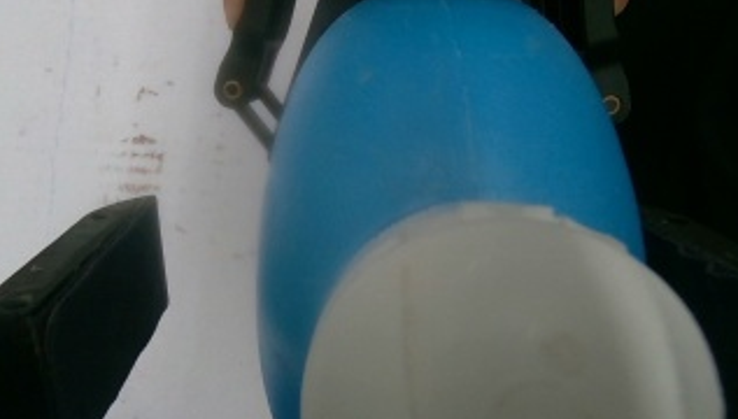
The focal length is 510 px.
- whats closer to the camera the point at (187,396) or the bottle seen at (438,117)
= bottle seen at (438,117)
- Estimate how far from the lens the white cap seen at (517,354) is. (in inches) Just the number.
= 1.9
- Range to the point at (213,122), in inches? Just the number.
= 13.4
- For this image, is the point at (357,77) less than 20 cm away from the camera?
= Yes
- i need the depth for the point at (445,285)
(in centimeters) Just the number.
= 5.1
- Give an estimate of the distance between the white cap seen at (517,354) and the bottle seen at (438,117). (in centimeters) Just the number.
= 3.5
